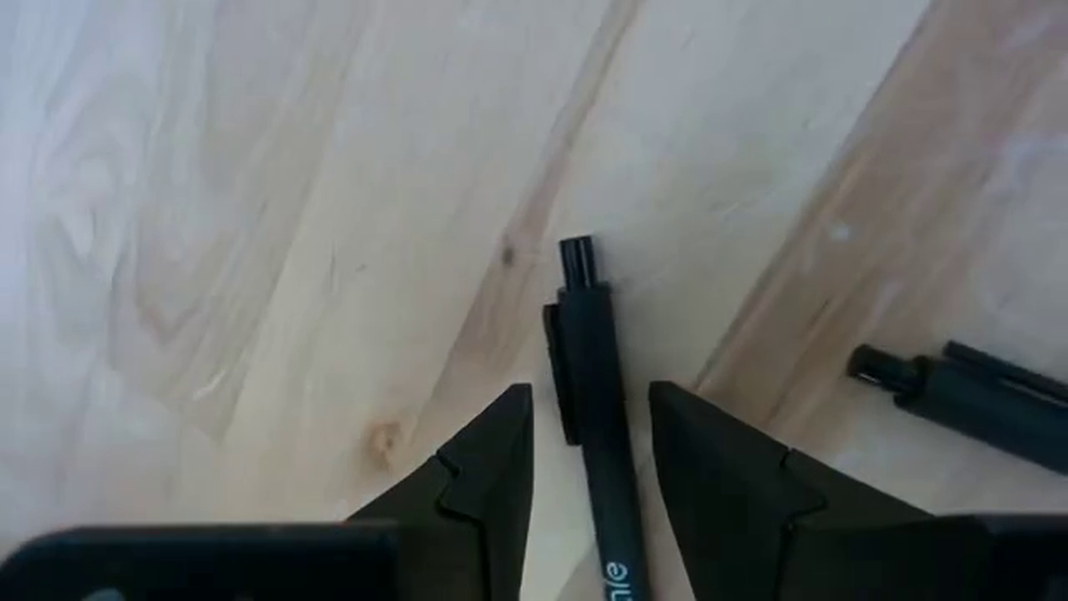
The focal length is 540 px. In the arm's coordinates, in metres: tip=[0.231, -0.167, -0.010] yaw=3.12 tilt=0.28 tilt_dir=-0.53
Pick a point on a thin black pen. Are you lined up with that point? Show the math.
Thin black pen: at (593, 438)
Where the gripper would land: (588, 401)
Gap right in the image ≈ 0.001 m
Gap up in the image ≈ -0.007 m
Image right, in the arm's axes = (cos(yaw), sin(yaw)) = (cos(3.12), sin(3.12)) = (-1.000, 0.022)
Image up, in the arm's axes = (-sin(yaw), cos(yaw)) = (-0.022, -1.000)
Move = gap right · image right + gap up · image up = 0.001 · (-1.000, 0.022) + (-0.007) · (-0.022, -1.000) = (-0.001, 0.007) m
Goal = tip + move = (0.231, -0.167) + (-0.001, 0.007) = (0.230, -0.160) m
Distance to move = √((-0.001)² + 0.007²) = 0.007 m
Lined up (within 0.02 m)? 0.007 < 0.02, so yes
